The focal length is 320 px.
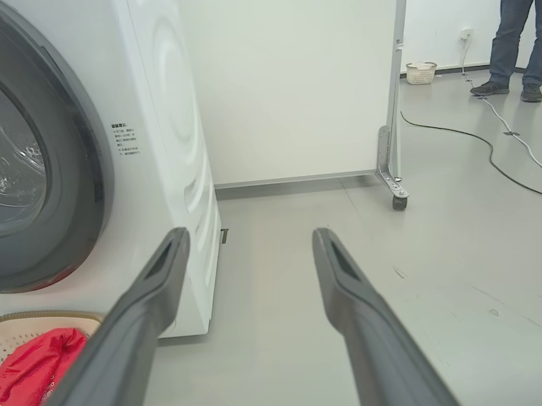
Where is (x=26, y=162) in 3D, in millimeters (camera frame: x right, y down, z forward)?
(-344, -59, 409)

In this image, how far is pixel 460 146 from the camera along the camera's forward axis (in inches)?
49.39

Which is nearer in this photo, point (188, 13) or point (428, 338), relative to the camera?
point (428, 338)

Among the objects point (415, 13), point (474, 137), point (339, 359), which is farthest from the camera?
point (415, 13)

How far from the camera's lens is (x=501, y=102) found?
1.690m

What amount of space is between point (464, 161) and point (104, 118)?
3.762 feet

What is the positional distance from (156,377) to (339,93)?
32.14 inches

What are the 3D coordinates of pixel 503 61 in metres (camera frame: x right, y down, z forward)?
(1.170, -0.715, 1.744)

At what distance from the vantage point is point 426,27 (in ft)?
7.232

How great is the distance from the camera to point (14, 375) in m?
0.421

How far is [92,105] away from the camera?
1.184 ft

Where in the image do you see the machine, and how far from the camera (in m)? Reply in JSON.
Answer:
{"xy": [167, 144], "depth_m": 0.450}

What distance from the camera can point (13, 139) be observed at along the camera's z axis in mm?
397

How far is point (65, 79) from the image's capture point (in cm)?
33.3

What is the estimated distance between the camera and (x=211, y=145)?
0.942m

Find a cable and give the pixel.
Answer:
[536,161]

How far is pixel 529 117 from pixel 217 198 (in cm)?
136.8

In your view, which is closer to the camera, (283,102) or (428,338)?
(428,338)
